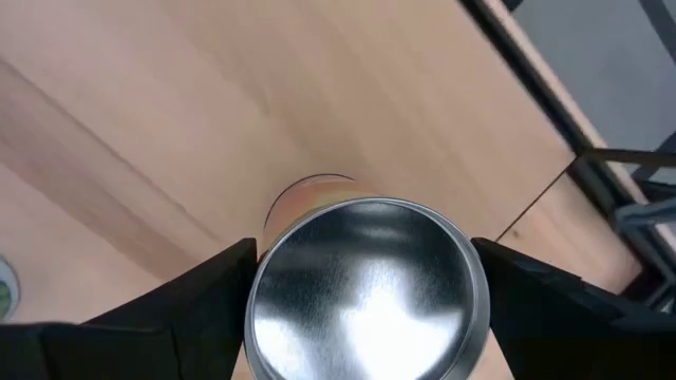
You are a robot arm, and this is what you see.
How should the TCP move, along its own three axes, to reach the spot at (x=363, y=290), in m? left 0.003 m, down 0.001 m and back 0.020 m
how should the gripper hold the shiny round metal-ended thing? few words Gently, by its sides
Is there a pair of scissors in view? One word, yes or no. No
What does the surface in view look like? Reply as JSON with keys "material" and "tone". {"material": "wood or wood-look", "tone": "light"}
